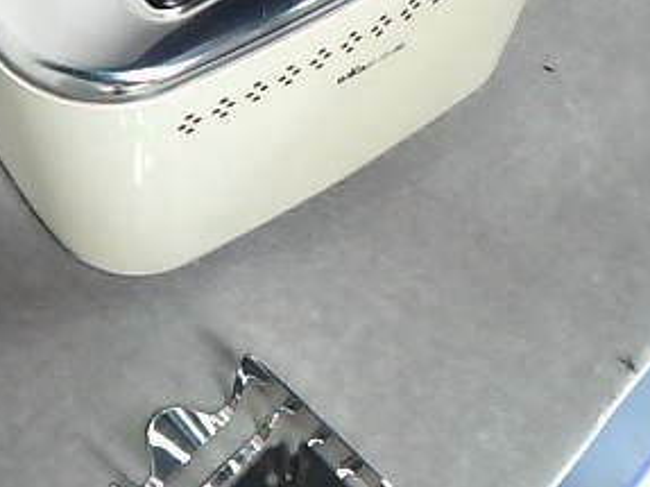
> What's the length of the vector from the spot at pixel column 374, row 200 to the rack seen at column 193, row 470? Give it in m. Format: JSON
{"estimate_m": 0.159}
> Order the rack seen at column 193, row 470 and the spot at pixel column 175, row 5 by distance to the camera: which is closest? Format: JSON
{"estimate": "spot at pixel column 175, row 5"}
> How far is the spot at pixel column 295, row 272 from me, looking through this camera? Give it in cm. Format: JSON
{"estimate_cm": 49.0}
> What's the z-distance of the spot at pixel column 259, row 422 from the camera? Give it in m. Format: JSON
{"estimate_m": 0.460}
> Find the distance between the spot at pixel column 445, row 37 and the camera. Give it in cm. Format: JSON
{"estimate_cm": 42.5}
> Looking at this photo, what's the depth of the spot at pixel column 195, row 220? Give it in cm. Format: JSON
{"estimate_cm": 42.5}
